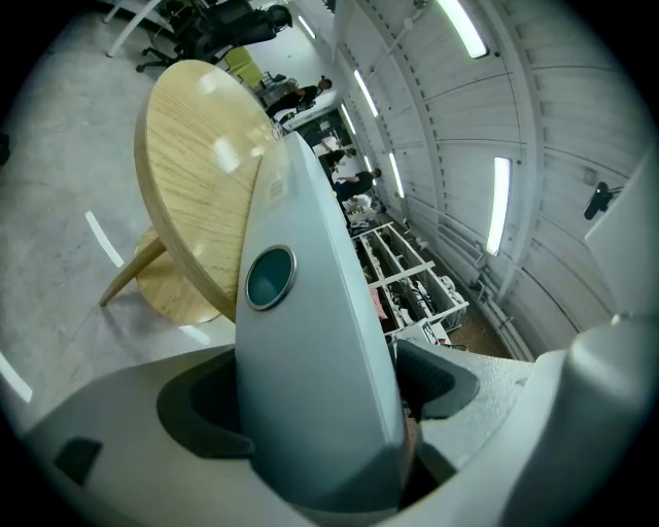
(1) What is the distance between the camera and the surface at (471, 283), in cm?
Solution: 221.1
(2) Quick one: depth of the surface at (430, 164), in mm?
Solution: 2238
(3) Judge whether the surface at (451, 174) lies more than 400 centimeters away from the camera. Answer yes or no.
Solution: no
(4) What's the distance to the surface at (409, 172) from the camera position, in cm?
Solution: 342.3
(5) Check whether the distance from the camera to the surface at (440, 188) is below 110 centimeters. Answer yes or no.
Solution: no
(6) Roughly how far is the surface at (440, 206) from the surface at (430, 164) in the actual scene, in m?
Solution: 0.867
